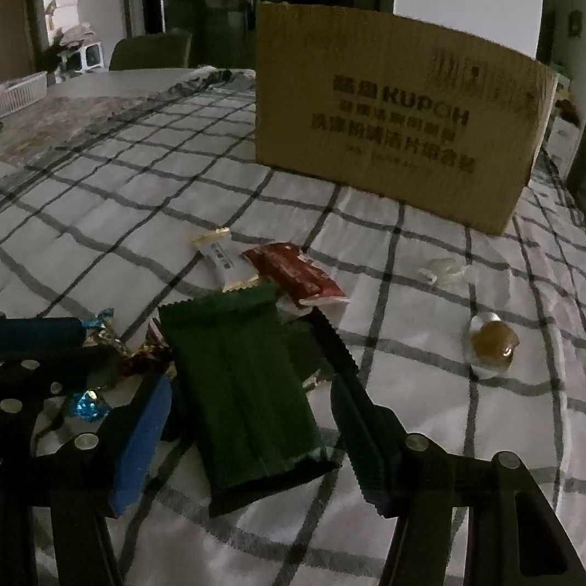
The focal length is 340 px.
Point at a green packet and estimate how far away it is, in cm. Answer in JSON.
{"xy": [256, 430], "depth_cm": 11.9}
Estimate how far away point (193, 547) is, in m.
0.10
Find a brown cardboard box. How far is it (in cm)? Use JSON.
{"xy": [432, 118], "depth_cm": 19.3}
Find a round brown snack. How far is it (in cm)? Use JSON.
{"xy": [493, 343], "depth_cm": 14.6}
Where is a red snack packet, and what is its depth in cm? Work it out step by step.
Pixel: (295, 274)
Edges: (283, 289), (310, 261)
Apparent size = √((310 - 283)² + (289 - 261)²) = 39 px
Actual size ≈ 2.1 cm
Distance from the camera = focal length × actual size / apparent size = 340 × 2.1 / 39 = 18.3 cm
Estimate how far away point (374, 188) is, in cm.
25.8
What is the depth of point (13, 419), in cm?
6.8
